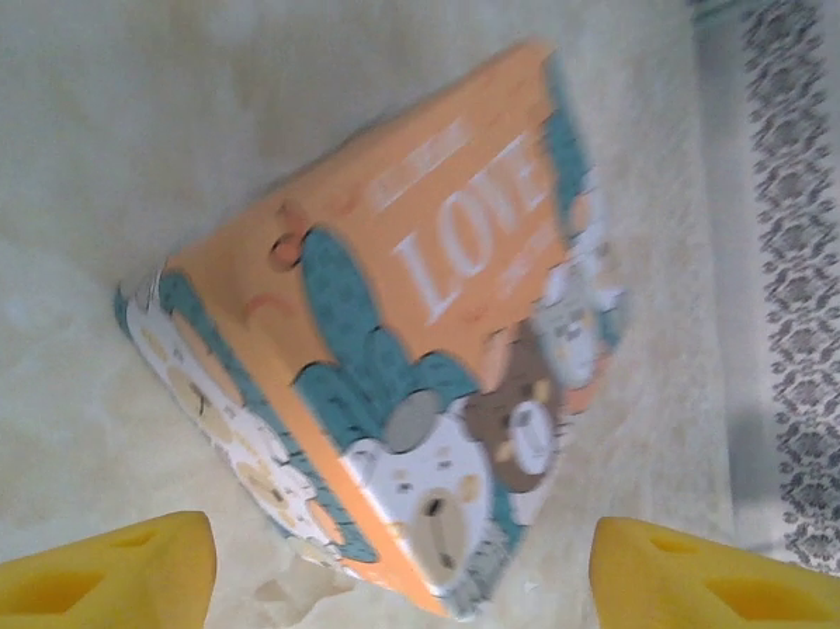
> What move in the plane perpendicular to the gripper's axis makes the tool tip face the orange box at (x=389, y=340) head-on, in cm? Digits only. Use signs: + is right and up.
[-0.3, 1.0]
> Going 3 centimeters along the direction the fingers point: short of the orange box still?
yes
